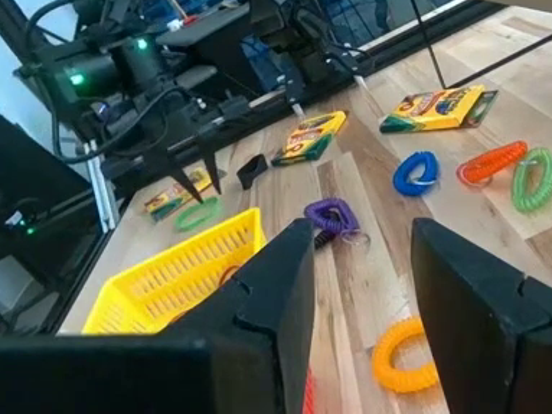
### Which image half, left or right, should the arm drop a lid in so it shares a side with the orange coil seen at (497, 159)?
right

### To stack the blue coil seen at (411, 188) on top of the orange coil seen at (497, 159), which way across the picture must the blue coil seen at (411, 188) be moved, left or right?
right

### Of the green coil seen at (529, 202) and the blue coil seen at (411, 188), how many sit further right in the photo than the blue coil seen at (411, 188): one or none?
one

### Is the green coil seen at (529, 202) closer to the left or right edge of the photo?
right

